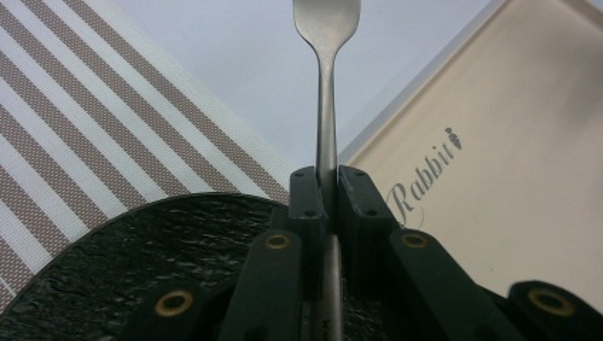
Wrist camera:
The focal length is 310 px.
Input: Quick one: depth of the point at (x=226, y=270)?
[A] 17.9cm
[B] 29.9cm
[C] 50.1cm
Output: A
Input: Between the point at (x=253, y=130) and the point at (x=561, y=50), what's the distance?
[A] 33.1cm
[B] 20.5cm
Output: A
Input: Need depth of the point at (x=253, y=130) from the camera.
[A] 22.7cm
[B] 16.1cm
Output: A
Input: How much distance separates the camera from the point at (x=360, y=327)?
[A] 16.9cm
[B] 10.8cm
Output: A
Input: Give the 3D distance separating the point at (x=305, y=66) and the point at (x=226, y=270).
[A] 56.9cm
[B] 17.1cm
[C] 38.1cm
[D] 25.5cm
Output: B
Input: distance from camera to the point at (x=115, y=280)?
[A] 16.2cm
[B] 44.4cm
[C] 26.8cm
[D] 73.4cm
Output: A
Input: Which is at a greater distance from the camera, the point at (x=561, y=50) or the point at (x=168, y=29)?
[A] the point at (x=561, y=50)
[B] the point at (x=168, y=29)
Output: A
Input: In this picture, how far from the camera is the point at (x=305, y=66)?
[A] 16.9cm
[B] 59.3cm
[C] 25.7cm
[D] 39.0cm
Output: C
